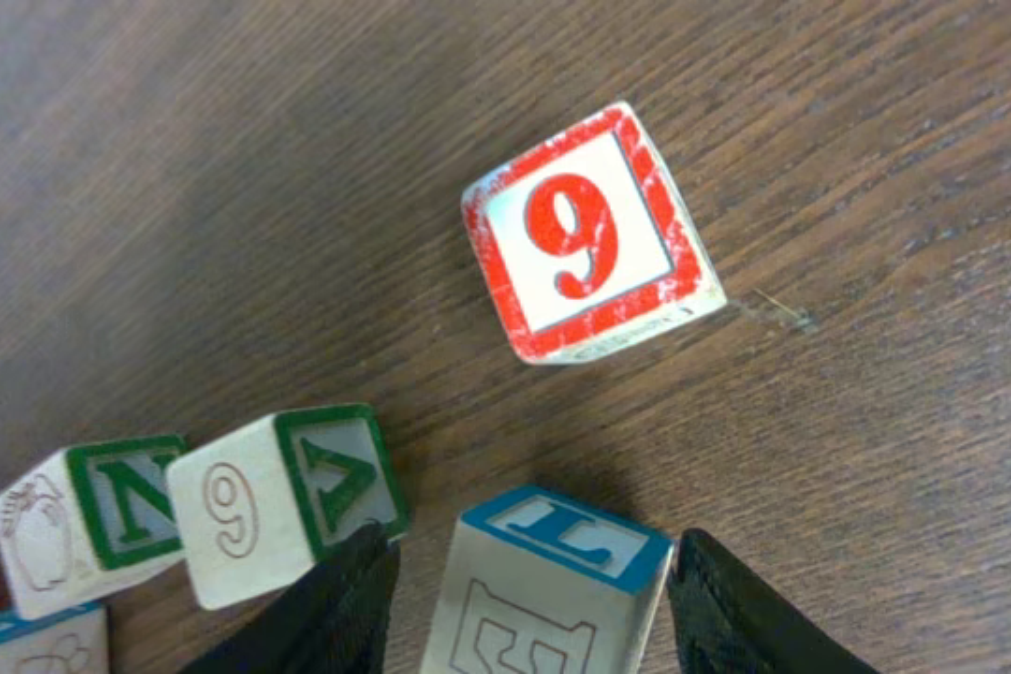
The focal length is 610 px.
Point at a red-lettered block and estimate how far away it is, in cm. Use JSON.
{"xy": [586, 244], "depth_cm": 9.0}
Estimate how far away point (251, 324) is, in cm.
15.6
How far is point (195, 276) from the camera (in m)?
0.165
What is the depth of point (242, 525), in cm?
11.4
